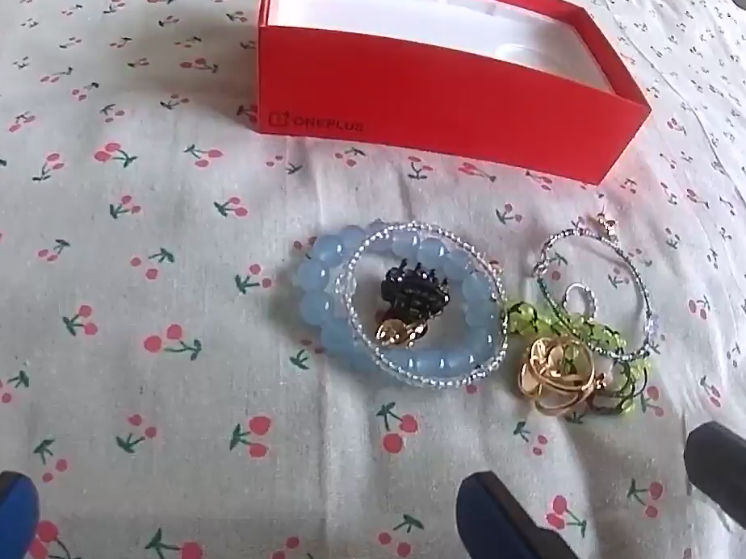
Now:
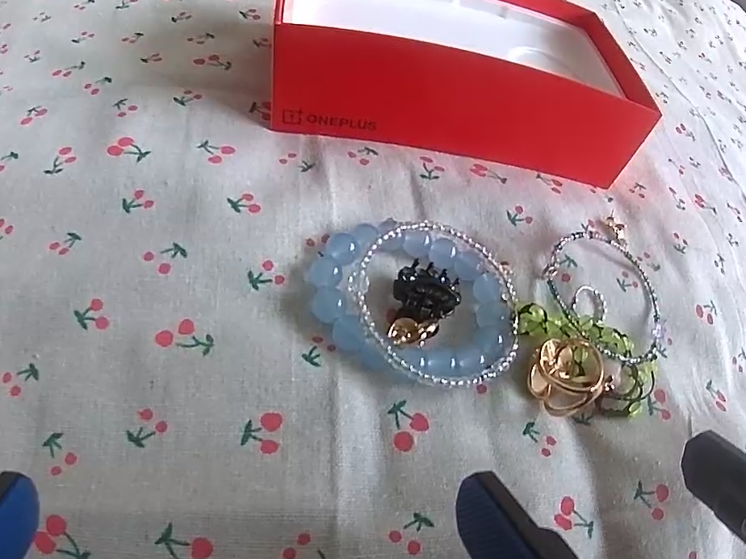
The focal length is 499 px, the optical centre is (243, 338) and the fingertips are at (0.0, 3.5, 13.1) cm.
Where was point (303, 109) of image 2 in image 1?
[289, 111]
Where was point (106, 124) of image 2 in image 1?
[93, 130]
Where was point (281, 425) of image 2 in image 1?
[269, 428]
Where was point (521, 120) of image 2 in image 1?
[510, 118]
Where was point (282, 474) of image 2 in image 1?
[272, 478]
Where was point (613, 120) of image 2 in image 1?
[602, 116]
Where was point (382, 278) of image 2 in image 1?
[369, 279]
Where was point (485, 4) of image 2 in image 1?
[473, 2]
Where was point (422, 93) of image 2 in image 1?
[409, 93]
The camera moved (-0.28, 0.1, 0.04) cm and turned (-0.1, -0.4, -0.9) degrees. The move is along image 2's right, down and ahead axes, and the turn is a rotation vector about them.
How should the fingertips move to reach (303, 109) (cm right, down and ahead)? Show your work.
Same point in image 1: (289, 111)
Lens distortion: too large to triangulate
Depth ~ 19.1 cm
Right of the camera ~ 2.5 cm
Down from the camera ~ -9.6 cm
Offset = (right, down, depth) - fingertips = (2.5, -9.6, 19.1) - (0.0, 3.5, 13.1) = (2.5, -13.1, 6.0) cm
Between the fingers? no
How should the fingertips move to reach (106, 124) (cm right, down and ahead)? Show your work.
Same point in image 1: (93, 130)
Lens distortion: too large to triangulate
Depth ~ 19.8 cm
Right of the camera ~ -6.0 cm
Down from the camera ~ -9.4 cm
Offset = (right, down, depth) - fingertips = (-6.0, -9.4, 19.8) - (0.0, 3.5, 13.1) = (-6.0, -12.9, 6.7) cm
Between the fingers? no
